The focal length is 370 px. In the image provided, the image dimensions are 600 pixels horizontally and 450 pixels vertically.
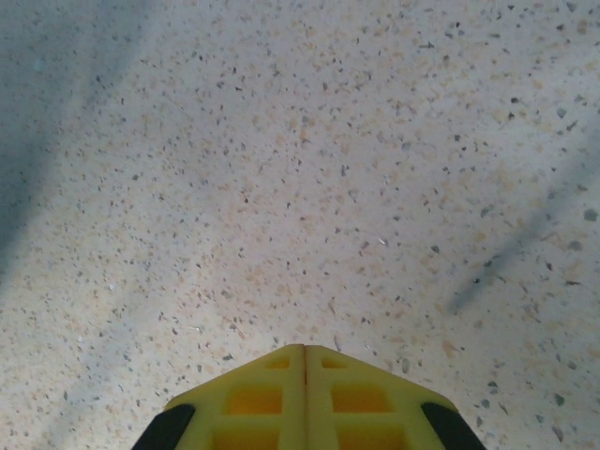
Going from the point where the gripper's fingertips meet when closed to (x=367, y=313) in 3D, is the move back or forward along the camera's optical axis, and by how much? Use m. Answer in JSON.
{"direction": "forward", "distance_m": 0.047}

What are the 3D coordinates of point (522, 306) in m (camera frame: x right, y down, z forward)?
(0.072, 0.025, 0.118)

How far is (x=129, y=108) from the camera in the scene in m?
0.208

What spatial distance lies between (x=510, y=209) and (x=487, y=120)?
0.032m

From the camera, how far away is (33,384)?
0.760ft

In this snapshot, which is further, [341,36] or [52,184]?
[52,184]

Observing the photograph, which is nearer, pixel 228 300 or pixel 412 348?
pixel 412 348

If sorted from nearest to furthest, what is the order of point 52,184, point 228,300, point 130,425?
point 228,300 < point 130,425 < point 52,184

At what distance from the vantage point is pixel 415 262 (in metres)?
0.134

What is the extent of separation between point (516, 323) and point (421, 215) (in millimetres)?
47

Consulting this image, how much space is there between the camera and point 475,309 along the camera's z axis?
12.4 cm

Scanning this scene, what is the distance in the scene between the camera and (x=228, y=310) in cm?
16.9

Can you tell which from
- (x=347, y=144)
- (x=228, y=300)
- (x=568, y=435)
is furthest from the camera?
(x=228, y=300)

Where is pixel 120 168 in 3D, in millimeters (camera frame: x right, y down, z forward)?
(-103, -35, 209)

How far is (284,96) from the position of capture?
0.535ft

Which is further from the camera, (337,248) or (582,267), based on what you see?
(337,248)

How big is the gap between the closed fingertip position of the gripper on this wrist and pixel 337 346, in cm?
5.5

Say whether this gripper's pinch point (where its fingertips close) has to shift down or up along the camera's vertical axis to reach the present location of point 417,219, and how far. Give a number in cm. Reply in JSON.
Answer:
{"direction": "up", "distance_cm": 3.8}

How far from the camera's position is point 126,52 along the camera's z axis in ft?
0.700

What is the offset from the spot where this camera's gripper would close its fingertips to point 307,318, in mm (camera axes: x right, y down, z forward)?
(1, 2, 58)

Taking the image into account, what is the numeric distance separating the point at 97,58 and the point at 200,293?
16.5 centimetres

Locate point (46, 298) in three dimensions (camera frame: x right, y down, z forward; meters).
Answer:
(-0.163, 0.045, 0.232)

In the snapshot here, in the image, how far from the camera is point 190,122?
0.614 ft

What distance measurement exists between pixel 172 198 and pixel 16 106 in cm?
17.6

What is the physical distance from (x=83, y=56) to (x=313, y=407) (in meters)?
0.261

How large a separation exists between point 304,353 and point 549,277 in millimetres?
85

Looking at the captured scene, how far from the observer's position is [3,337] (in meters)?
0.251
